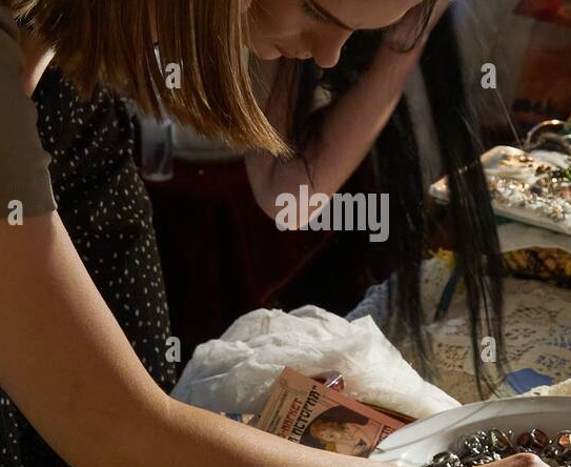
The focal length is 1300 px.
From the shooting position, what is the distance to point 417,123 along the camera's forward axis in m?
1.76

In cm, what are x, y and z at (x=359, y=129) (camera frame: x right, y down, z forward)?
(10, -14, 171)

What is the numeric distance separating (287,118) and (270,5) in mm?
529

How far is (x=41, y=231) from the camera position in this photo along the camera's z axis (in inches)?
33.0

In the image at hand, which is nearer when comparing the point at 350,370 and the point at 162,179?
the point at 350,370

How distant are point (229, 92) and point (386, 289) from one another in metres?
1.00

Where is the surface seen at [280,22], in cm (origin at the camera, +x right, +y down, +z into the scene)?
(0, -20, 122)

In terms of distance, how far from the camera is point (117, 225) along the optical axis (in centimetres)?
153

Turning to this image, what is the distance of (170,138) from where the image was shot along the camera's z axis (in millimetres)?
2597

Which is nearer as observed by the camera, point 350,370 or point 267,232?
point 350,370

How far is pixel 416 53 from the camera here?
1659 millimetres

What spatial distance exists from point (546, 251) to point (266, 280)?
0.81 meters

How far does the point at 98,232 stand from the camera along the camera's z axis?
152cm

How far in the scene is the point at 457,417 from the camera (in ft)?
4.04

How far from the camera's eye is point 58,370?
2.82ft

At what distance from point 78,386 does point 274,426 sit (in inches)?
18.0

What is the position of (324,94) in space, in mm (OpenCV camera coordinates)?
(53, -187, 1743)

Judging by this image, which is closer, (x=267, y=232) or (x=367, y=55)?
(x=367, y=55)

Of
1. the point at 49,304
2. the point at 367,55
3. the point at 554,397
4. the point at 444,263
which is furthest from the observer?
the point at 444,263

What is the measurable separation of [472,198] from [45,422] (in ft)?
3.57

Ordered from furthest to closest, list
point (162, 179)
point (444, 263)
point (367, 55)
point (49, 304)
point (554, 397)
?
point (162, 179) → point (444, 263) → point (367, 55) → point (554, 397) → point (49, 304)

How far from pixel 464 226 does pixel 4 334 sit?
1129 millimetres

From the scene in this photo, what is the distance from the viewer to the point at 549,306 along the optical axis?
6.32 feet
